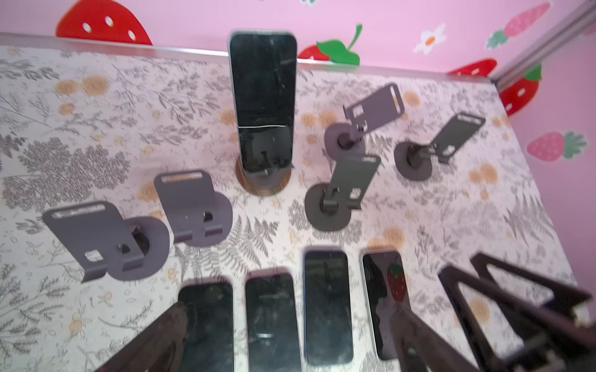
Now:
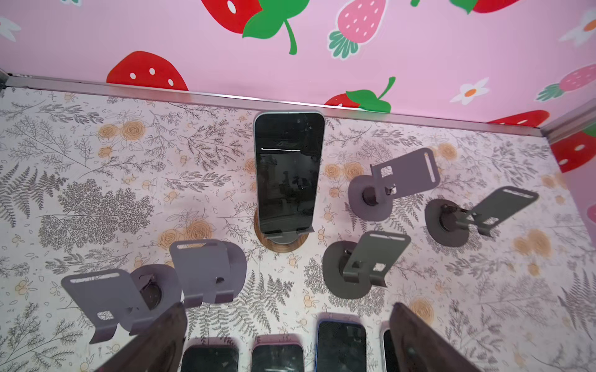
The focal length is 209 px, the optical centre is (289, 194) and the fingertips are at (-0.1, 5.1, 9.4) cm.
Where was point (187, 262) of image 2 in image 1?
[173, 198]
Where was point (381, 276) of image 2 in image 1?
[358, 203]
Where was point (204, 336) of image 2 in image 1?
[197, 277]
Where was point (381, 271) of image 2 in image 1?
[357, 199]
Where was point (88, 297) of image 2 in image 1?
[74, 234]
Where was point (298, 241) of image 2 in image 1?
[280, 185]
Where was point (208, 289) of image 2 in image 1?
[197, 227]
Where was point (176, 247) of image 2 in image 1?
[161, 181]
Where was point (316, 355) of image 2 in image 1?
[304, 281]
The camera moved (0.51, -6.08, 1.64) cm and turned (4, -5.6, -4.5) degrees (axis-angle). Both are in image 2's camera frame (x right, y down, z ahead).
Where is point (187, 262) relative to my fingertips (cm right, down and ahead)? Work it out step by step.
Same point in image 1: (173, 198)
Lens distortion: small
Without the rotation = (173, 198) rotated by (-4, 5.6, 4.5) degrees = (198, 204)
Shift in y = 204 - 262 = -58 px
Pixels from centre = 204 - 194 = 10 px
Depth = (focal length · move down - pixels from centre · move ahead) / shift = (209 · (-6.08) - 10 · 1.64) / (-58) = (-1270.72 - 16.4) / (-58) = -1287.12 / (-58) = 22.2 cm
Right of the camera ≈ -10.8 cm
Down from the camera ≈ 6.7 cm
Offset = (right, down, depth) - fingertips = (-10.8, 6.7, 22.2) - (-0.1, 5.1, 9.4) = (-10.7, 1.6, 12.8) cm
Between the fingers? no
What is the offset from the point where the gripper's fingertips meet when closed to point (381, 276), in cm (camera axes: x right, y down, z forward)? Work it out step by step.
Same point in image 1: (358, 203)
Lens distortion: small, but non-square pixels can throw off triangulation
Depth ≈ 28.1 cm
Right of the camera ≈ 12.5 cm
Down from the camera ≈ 10.2 cm
Offset = (right, down, depth) - fingertips = (12.5, 10.2, 28.1) - (-0.1, 5.1, 9.4) = (12.6, 5.1, 18.7) cm
Between the fingers? no
